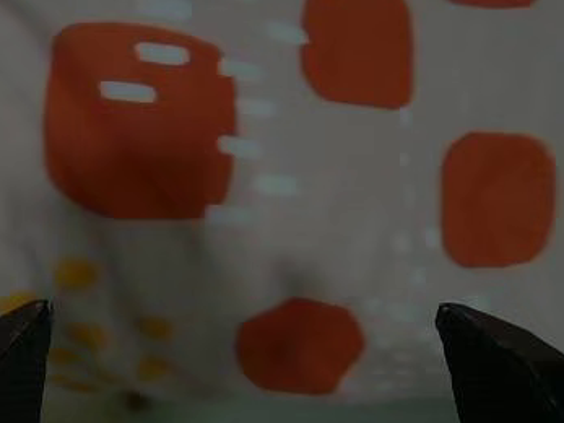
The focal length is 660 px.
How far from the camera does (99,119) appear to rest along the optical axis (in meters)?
0.238

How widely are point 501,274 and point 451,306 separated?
20.9 centimetres

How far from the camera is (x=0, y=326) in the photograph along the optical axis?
0.094 meters

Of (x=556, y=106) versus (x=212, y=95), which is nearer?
(x=212, y=95)

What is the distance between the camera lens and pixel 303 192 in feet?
0.894

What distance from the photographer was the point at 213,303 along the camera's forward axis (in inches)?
10.37

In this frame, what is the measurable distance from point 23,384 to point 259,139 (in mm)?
183

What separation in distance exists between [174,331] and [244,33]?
0.395 feet

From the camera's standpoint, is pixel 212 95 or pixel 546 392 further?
pixel 212 95

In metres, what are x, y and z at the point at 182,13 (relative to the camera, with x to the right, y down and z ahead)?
(-0.038, -0.075, 0.254)

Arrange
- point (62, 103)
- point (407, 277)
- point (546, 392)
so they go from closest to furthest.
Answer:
1. point (546, 392)
2. point (62, 103)
3. point (407, 277)

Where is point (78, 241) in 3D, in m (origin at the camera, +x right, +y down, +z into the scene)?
(-0.074, 0.011, 0.238)

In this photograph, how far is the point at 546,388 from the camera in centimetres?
8.5

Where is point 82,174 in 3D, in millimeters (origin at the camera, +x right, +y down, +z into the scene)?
(-72, -13, 236)

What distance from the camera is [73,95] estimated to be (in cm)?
23.5

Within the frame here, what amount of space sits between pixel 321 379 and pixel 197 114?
0.130m

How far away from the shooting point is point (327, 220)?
278 millimetres

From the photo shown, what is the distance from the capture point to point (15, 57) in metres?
0.229

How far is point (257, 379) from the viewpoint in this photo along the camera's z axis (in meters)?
0.288

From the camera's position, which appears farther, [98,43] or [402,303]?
[402,303]

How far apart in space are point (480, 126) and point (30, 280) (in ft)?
0.673

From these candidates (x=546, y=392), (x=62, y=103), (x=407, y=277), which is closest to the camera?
(x=546, y=392)

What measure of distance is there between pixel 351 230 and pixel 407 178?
35 mm
